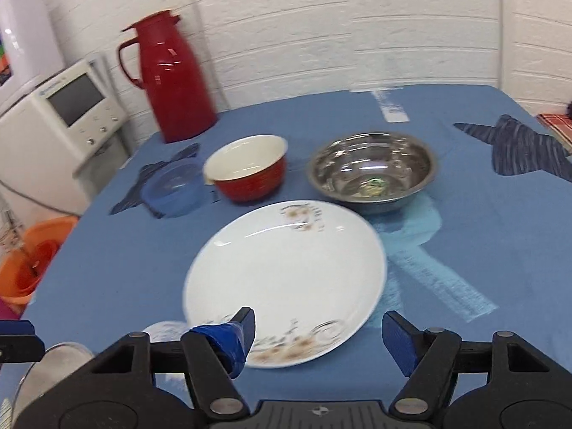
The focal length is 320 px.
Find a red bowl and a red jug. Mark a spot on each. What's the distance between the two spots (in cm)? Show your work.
Red bowl: pixel (252, 178), depth ≈ 35.3 cm
Red jug: pixel (172, 81), depth ≈ 54.9 cm
Gap in the image plane ≈ 34.9 cm
Depth gap = 54.9 − 35.3 = 19.6 cm
Total distance = √(gap in the image plane² + depth gap²) = √(34.9² + 19.6²) = 40.0 cm
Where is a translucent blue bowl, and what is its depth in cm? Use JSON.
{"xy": [177, 178], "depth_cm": 43.9}
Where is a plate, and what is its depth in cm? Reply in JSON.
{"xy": [306, 264], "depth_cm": 30.2}
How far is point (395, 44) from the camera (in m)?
0.583
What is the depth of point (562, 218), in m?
0.292
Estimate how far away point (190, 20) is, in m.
0.540
